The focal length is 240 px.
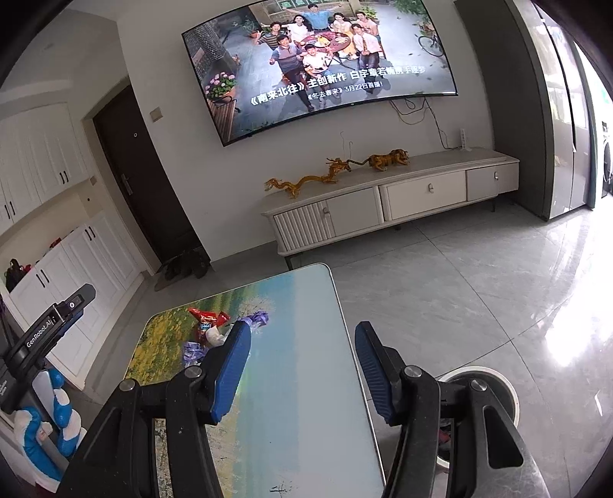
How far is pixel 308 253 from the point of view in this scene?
1.54 metres

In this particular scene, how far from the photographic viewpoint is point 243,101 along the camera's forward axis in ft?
3.45

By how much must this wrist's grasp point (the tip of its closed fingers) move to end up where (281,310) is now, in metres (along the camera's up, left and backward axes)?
(-0.056, 0.044, -0.359)

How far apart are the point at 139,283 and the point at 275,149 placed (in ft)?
6.59

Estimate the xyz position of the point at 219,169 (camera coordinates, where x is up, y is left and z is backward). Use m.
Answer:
(0.613, 0.523, -1.332)

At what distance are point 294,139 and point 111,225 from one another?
2.02 meters

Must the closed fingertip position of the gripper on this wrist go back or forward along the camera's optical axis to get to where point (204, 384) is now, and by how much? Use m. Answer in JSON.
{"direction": "back", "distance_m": 0.060}

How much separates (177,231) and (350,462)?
2.46 meters

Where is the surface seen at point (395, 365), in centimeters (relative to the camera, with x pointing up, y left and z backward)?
(-3.9, -3.7, -8.2)

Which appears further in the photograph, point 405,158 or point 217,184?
point 217,184

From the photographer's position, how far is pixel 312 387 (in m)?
0.33

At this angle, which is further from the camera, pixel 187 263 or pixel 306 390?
pixel 187 263

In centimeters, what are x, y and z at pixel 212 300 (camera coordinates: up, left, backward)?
(-9.2, 24.2, -60.3)

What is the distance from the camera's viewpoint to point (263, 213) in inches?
48.56

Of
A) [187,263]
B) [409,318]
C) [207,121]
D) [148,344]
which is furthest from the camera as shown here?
[187,263]

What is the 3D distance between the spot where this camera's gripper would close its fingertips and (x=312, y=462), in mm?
240

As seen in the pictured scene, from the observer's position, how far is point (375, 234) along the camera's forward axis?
1480 mm

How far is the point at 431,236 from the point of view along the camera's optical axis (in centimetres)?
127.1

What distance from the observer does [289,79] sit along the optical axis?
99.5 centimetres

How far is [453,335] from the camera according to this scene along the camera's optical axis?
74.8 centimetres

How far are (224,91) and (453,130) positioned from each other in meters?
1.52

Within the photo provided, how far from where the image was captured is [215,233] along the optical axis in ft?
5.26

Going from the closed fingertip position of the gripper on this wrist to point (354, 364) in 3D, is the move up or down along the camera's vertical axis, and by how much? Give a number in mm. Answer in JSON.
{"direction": "down", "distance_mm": 115}

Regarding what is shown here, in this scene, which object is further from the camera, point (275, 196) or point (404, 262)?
point (275, 196)

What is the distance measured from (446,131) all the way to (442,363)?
4.884 feet

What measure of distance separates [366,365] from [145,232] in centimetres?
275.5

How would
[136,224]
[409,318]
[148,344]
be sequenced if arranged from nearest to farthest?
[148,344], [409,318], [136,224]
